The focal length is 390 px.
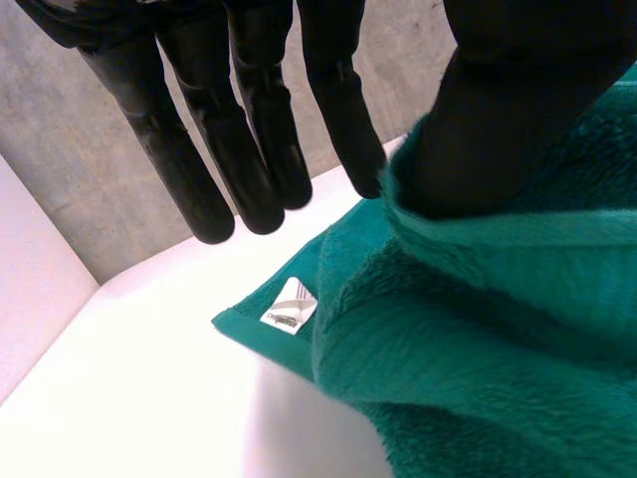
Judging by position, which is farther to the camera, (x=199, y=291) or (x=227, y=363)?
(x=199, y=291)

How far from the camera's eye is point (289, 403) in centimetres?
21.8

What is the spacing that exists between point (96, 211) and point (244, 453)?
57.7cm

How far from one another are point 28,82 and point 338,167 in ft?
1.590

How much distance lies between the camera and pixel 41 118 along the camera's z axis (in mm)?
587

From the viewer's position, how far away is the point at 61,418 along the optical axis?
0.310m

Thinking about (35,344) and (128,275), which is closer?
(35,344)

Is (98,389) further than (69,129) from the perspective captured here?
No

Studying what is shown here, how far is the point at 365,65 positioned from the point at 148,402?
577 millimetres

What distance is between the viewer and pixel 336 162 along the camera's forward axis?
0.680 m

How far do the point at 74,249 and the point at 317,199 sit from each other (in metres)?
0.427

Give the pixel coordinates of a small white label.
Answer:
(292, 307)

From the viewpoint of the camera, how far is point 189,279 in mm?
481

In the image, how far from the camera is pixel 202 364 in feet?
0.950

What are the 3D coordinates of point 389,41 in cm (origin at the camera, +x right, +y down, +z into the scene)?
(11.4, -32.7, 63.2)

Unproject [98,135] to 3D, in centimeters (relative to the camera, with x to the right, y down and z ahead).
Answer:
(-34.7, -16.7, 60.7)

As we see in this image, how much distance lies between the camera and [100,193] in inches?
24.99

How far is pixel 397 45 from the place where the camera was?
0.636 metres
